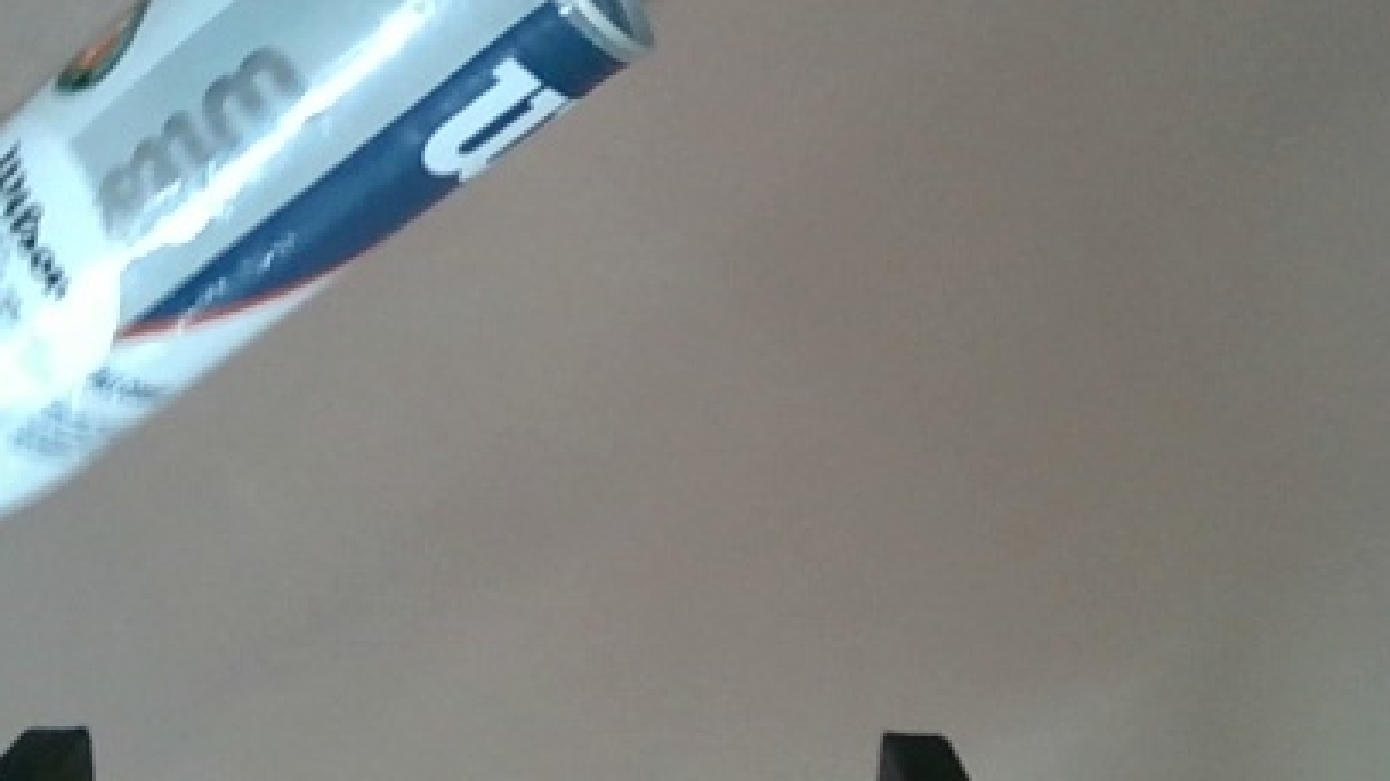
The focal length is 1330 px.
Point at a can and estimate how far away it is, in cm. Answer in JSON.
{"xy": [415, 5], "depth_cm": 25.1}
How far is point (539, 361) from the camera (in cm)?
36.9
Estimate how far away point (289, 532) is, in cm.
39.9
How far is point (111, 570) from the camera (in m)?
0.408
